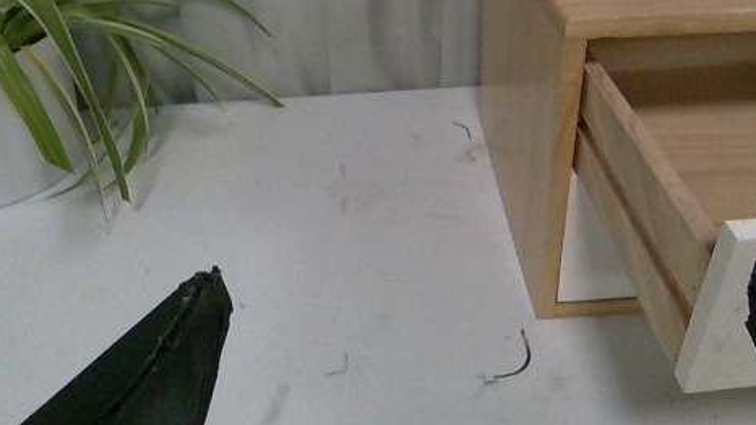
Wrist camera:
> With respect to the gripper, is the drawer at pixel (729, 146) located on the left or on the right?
My answer: right.
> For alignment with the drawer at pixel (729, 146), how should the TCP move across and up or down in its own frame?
Move 18 centimeters to the right and 13 centimeters down.
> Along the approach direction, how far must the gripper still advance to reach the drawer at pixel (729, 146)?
Roughly 24 centimeters.
